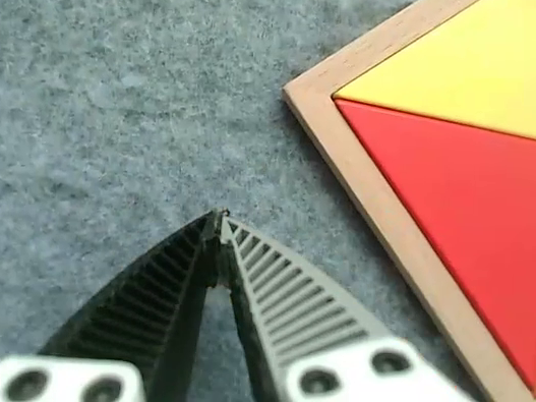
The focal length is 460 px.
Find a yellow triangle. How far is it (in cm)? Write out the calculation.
Location: (492, 68)
Opposite edges: (451, 19), (526, 135)
Apparent span = sqrt((526 - 451)**2 + (135 - 19)**2) = 138 px
Real span ~ 3.9 cm
Depth = focal length * real span / apparent span = 460 * 3.9 / 138 = 13.0 cm
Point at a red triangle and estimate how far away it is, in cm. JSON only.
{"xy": [481, 190], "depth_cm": 12.8}
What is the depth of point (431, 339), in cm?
13.2
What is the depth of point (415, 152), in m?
0.129
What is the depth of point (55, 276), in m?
0.133
